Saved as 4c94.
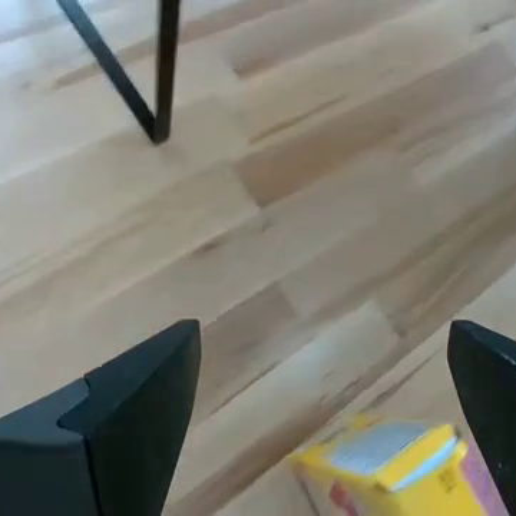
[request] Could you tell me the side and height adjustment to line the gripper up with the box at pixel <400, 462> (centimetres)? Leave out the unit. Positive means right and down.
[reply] (2.9, 6.7)
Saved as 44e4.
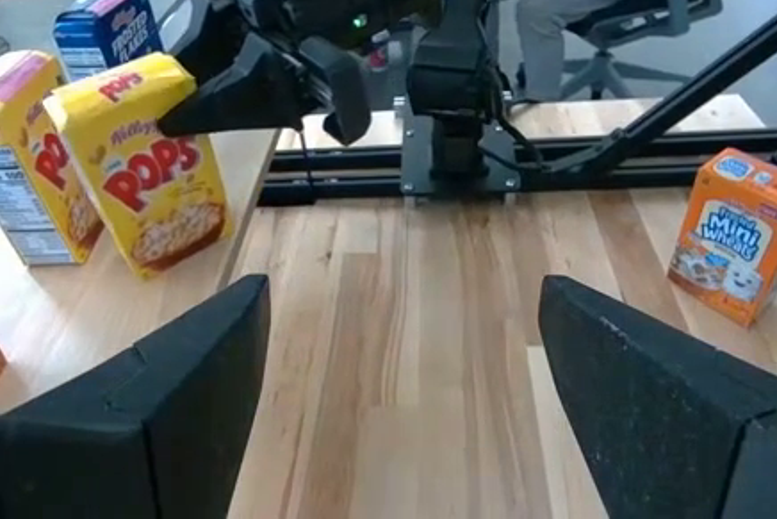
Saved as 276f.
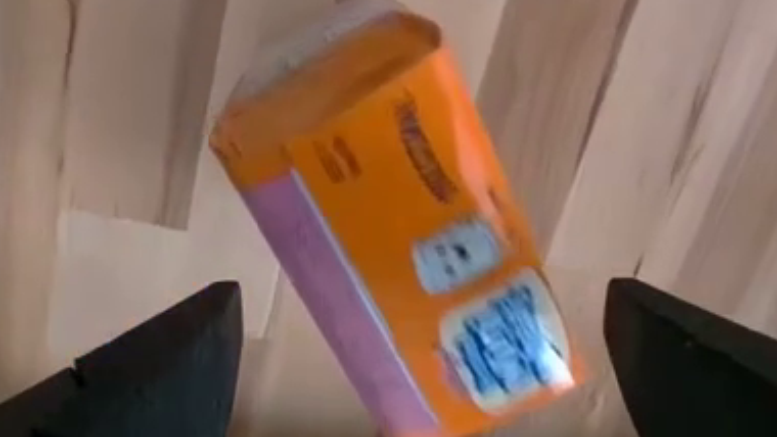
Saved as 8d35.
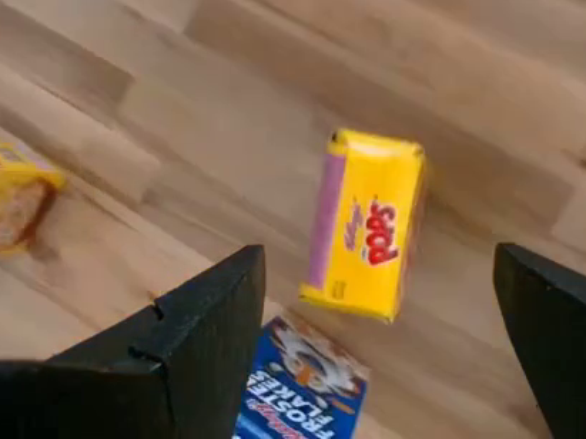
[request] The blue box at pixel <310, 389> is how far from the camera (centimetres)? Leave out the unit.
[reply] 24.6
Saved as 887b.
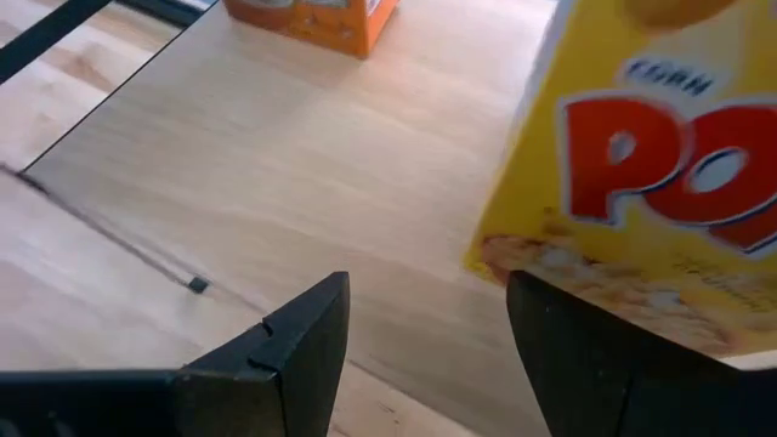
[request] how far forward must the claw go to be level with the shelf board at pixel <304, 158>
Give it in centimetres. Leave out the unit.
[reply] 5.4
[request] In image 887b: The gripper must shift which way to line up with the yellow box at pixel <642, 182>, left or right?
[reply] right
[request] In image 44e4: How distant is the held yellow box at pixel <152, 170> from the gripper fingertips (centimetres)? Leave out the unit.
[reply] 27.4
